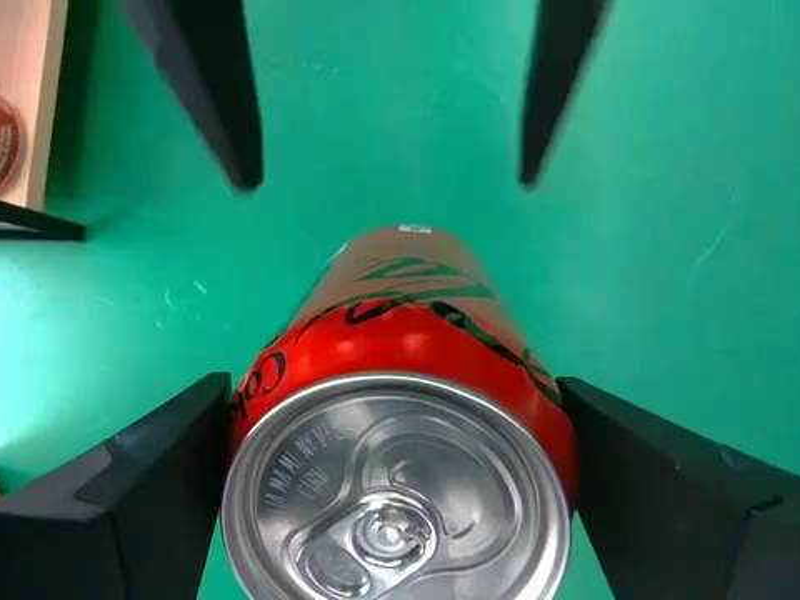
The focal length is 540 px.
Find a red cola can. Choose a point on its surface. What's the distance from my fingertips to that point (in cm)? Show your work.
Where the fingertips would meet: pixel (394, 399), depth ≈ 11.0 cm
Red cola can: pixel (400, 485), depth ≈ 7.8 cm
Forward = object depth - fingertip depth = 7.8 - 11.0 = -3.2 cm
Right of the fingertips ≈ -0.2 cm
Down from the fingertips ≈ 0.7 cm
Total distance = sqrt(forward^2 + right^2 + down^2) = sqrt((-3.2)^2 + (-0.2)^2 + 0.7^2) = 3.3 cm
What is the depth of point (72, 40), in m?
0.346
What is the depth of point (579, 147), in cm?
25.9
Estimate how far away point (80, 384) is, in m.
0.319
